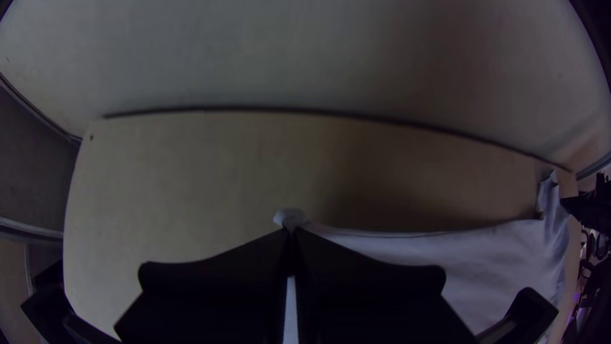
What distance separates the point at (161, 141) from the camera?
Answer: 193 millimeters
I need to know if the point at (375, 210) is closer than 70 millimeters to the camera.
Answer: no
Which is nearer to the camera, would you say: the point at (398, 21) or the point at (470, 259)?
Answer: the point at (398, 21)
How far into the scene is the point at (181, 228), counting from the camera?
Answer: 169 millimeters
Find the distance between the point at (179, 206) and the camera.
Answer: 175 millimeters
How far away does the point at (229, 239) sit from the point where this was shot?
Answer: 168 millimeters
